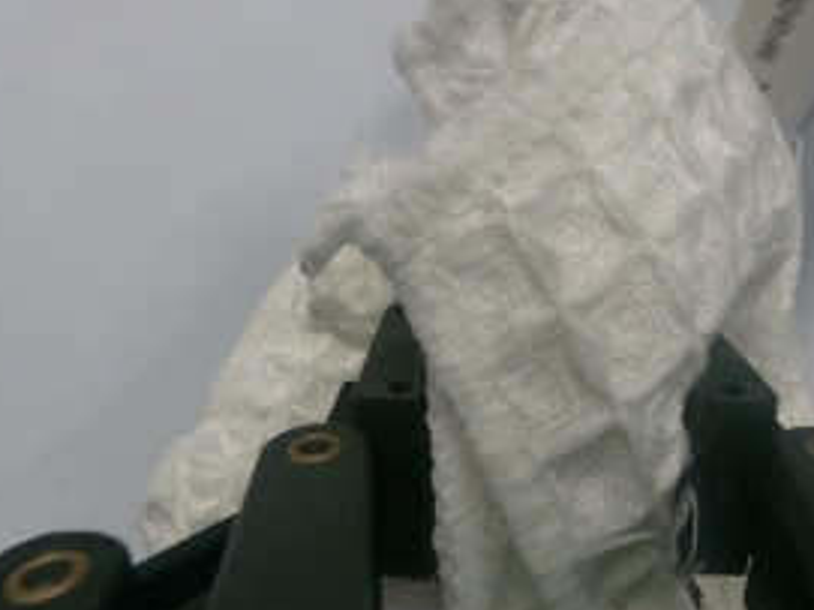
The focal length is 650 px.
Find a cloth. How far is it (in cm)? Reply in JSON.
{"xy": [581, 238], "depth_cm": 8.1}
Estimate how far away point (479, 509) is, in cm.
8.0
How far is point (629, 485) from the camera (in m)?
0.078
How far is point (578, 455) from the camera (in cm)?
7.8
